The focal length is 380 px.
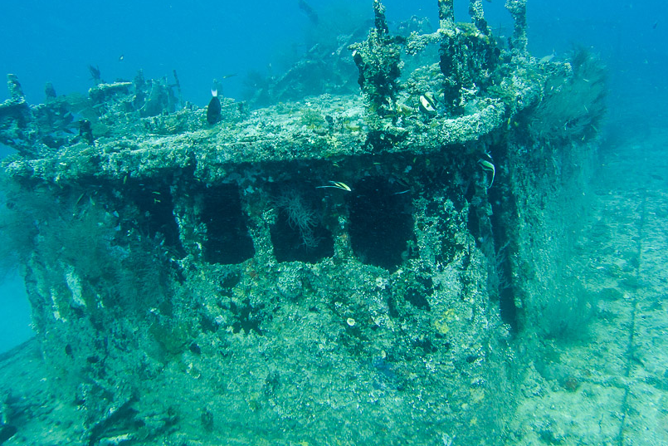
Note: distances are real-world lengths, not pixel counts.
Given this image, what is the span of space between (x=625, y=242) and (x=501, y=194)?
14.7 ft

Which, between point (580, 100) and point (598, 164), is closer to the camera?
point (580, 100)

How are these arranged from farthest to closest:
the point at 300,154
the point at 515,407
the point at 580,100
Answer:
1. the point at 580,100
2. the point at 515,407
3. the point at 300,154

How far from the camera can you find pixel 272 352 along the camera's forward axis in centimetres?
377

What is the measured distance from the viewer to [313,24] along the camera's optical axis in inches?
868

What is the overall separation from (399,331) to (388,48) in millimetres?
2318

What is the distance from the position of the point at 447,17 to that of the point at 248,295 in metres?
3.78

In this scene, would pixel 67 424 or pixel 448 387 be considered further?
pixel 67 424

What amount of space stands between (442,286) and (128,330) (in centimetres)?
361

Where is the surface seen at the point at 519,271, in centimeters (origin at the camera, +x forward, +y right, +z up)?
(377, 186, -48)

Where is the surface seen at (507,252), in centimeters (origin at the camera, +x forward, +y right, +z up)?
(375, 173, -29)

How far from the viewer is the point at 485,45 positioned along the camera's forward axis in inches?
164

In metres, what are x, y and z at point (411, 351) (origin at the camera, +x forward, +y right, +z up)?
(3.21, 0.65, -1.08)

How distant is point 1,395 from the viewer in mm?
6056

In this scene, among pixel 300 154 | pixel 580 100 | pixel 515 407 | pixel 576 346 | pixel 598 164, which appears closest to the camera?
pixel 300 154

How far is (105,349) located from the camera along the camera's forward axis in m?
4.69

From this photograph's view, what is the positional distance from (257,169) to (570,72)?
592 centimetres

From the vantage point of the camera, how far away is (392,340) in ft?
10.6

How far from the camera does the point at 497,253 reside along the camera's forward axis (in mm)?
3727

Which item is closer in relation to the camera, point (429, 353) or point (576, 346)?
point (429, 353)

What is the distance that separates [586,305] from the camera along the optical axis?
15.8ft

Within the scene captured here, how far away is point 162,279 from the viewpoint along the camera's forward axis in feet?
13.7

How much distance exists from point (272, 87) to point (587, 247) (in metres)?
10.3
